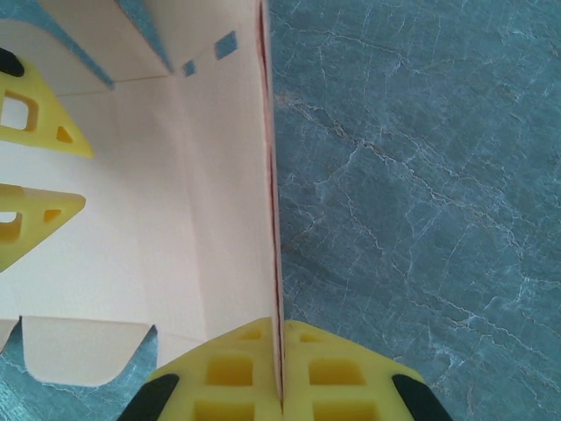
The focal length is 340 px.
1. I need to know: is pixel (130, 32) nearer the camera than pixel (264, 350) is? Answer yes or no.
no
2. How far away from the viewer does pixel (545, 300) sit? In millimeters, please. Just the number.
231
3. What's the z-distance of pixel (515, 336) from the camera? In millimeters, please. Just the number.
232
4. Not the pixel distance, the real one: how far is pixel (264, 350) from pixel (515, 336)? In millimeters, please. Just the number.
232
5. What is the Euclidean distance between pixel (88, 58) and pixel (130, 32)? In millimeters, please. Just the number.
31
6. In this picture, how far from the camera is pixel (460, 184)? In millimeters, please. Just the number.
231
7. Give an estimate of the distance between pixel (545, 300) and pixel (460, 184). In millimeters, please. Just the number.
98
